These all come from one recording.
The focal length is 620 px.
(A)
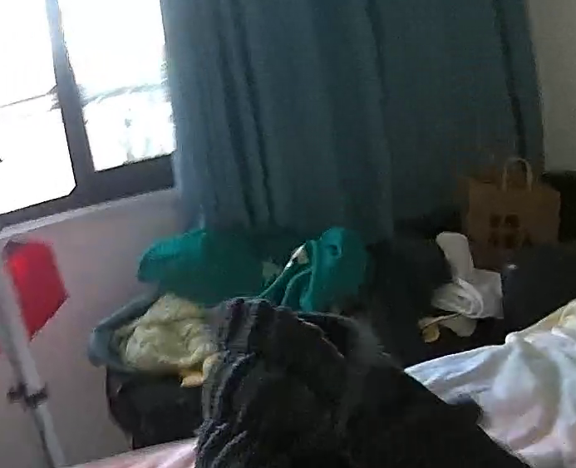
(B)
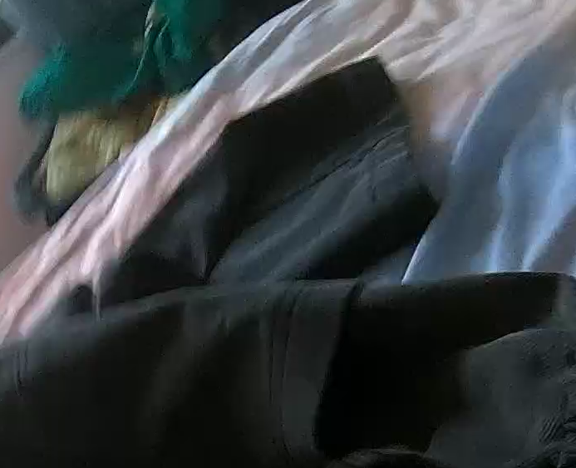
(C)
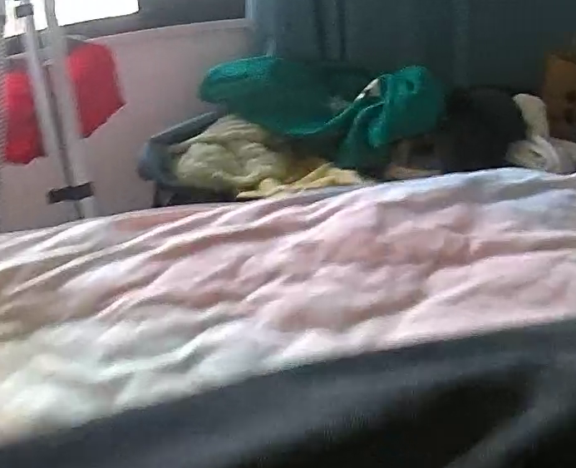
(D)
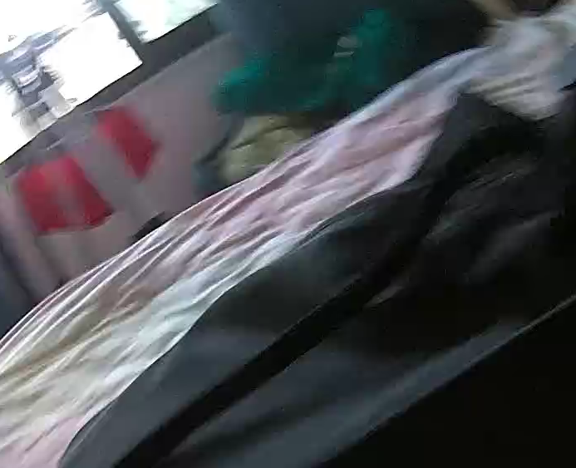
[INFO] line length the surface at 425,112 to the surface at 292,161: 0.18 meters
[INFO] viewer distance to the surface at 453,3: 1.60 meters
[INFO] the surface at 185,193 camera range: 1.89 meters
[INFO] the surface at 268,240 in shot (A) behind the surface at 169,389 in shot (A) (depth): 0.37 meters
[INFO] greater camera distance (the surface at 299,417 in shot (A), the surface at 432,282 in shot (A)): the surface at 432,282 in shot (A)
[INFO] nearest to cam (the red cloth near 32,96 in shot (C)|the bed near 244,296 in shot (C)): the bed
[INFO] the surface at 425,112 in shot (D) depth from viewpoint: 0.73 meters
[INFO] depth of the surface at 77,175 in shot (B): 1.39 meters
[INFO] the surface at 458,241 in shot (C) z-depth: 0.57 meters
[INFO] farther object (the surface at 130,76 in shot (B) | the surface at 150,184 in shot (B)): the surface at 130,76 in shot (B)
